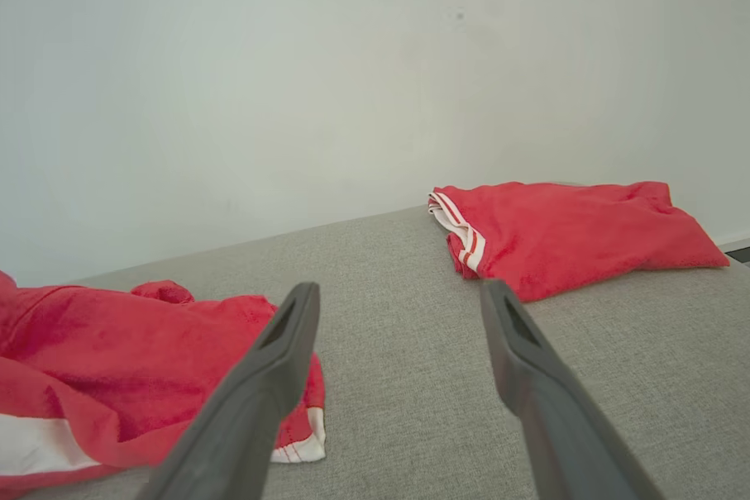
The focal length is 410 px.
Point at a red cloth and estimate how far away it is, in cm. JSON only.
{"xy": [551, 237], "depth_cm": 32.3}
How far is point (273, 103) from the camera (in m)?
0.56
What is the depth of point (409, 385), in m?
0.24
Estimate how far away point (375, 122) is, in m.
0.59
